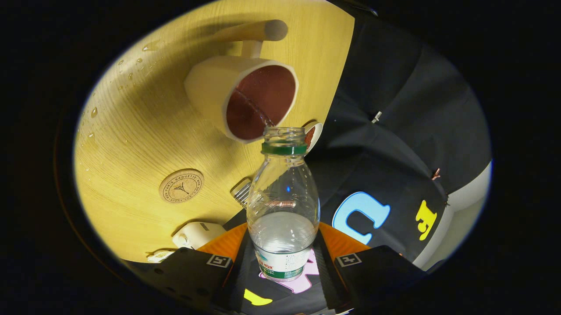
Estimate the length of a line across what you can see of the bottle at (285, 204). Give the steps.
True size: about 5.4 cm
Edge pixels: (247, 204), (318, 204)
Size in pixels = 318 - 247 = 71 px
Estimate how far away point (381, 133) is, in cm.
78.9
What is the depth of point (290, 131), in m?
0.10
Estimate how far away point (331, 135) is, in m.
0.80
